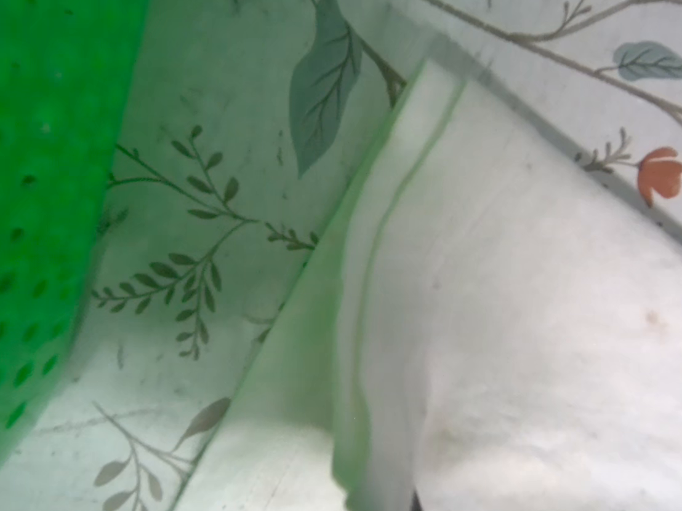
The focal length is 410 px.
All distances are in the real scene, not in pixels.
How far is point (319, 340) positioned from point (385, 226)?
3.3cm

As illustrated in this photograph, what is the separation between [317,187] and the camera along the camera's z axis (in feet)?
0.36

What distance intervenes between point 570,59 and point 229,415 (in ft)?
0.42

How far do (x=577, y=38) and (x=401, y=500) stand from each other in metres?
0.12

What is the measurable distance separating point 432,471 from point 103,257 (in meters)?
0.10

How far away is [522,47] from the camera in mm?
108

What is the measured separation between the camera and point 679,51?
11.0 cm

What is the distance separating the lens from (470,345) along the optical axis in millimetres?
109

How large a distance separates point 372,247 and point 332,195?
1.7cm

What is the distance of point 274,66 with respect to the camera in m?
0.11

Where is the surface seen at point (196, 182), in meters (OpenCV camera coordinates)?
(-0.035, -0.017, 0.108)

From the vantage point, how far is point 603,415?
4.21 inches

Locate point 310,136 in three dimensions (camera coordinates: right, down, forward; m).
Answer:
(-0.007, -0.028, 0.108)

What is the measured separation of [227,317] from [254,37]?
0.215 ft

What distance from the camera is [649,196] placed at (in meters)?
0.11

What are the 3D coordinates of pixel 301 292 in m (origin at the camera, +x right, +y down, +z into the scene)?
(-0.010, 0.009, 0.110)

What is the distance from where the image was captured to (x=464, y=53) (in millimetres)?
108

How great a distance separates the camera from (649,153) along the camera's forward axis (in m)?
0.11
